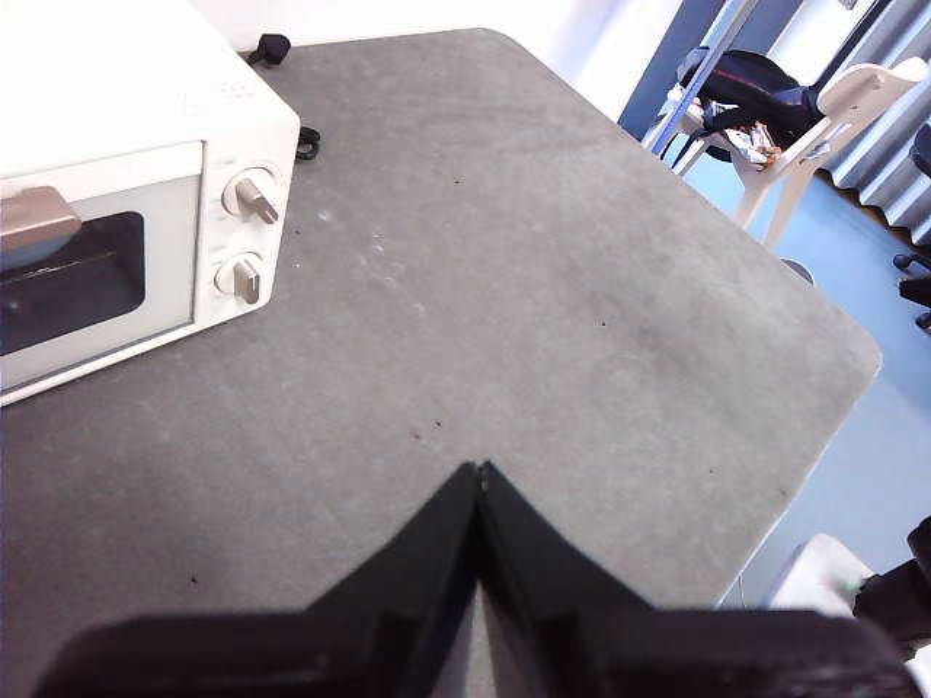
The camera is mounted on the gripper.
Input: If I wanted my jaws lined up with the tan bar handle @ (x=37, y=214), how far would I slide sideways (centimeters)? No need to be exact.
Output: 21 left
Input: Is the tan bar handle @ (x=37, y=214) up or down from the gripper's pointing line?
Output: up
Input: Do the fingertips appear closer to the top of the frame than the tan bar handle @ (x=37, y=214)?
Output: no
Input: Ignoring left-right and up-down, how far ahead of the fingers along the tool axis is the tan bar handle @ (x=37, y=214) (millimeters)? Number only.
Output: 210
